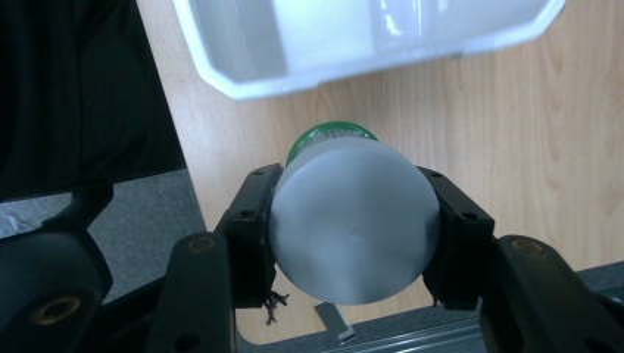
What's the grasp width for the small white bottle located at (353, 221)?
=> ~42mm
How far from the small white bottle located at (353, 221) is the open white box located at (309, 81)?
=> ~216mm
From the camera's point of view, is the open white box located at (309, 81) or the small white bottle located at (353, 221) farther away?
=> The open white box
